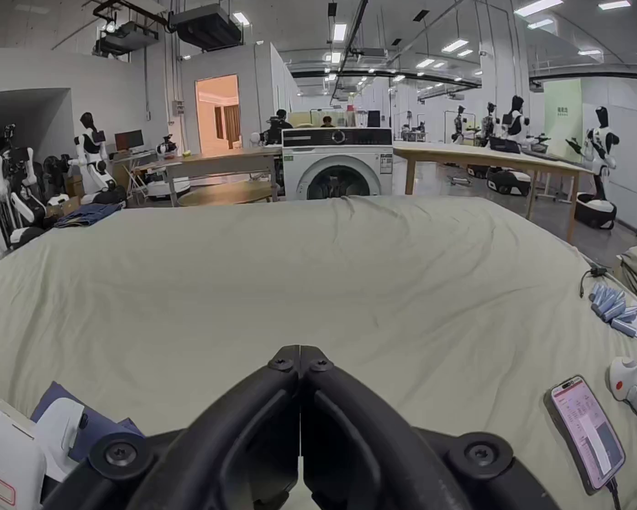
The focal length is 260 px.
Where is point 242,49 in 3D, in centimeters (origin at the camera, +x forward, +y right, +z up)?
(468.2, -174.5, 485.7)

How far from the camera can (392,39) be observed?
6.438 meters

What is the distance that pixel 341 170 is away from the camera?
134.1 cm

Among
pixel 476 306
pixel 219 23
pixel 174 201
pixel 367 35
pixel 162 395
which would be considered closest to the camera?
pixel 162 395

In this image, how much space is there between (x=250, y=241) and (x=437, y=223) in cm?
52.0

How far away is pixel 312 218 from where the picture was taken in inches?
30.62

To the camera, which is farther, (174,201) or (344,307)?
(174,201)

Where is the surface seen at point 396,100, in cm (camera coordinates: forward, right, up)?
(665.6, 240.9, 454.0)

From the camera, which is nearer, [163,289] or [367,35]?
[163,289]

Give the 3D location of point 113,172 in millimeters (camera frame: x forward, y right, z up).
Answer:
(3536, -3687, 1420)

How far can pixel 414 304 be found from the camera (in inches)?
15.63

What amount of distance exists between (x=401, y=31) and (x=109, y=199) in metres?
9.511

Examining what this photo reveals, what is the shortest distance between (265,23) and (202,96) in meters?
3.478

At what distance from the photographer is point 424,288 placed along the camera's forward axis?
433mm

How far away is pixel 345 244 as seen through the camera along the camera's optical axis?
600 mm

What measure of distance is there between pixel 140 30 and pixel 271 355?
254.35 inches

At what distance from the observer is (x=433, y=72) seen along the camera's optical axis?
6.282 meters

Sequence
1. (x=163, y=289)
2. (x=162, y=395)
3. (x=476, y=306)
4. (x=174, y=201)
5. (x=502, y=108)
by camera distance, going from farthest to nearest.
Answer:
(x=502, y=108), (x=174, y=201), (x=163, y=289), (x=476, y=306), (x=162, y=395)

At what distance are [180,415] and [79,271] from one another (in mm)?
530

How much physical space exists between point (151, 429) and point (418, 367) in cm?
31.5

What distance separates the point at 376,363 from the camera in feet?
0.989

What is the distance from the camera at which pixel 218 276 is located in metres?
0.488

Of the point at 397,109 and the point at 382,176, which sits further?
the point at 397,109
